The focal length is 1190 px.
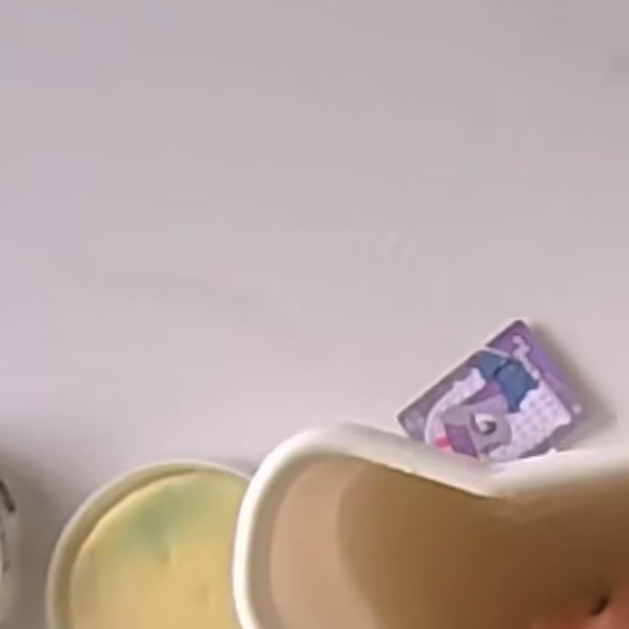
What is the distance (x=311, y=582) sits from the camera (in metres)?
0.362

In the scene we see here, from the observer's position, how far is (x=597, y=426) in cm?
42.3

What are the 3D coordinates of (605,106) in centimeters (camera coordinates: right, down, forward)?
(10.8, -7.7, 43.5)

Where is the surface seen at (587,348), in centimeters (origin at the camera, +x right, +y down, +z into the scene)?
(10.1, 1.2, 43.0)

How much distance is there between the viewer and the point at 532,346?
0.431 m

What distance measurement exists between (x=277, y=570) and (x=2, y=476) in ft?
0.565

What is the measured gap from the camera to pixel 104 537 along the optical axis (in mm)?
447

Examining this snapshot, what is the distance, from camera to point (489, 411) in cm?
43.6

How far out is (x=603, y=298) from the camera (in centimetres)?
43.2

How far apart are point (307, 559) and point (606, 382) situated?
0.443ft

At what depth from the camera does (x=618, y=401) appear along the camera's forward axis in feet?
1.384

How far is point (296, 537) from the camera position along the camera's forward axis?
0.354 metres

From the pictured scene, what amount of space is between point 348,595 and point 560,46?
21.4cm

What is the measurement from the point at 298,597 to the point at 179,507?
104mm

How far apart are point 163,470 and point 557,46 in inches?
8.46

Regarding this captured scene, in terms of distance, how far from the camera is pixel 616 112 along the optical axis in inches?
17.07

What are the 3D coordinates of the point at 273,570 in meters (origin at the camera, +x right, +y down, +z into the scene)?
(-0.011, 0.074, 0.346)
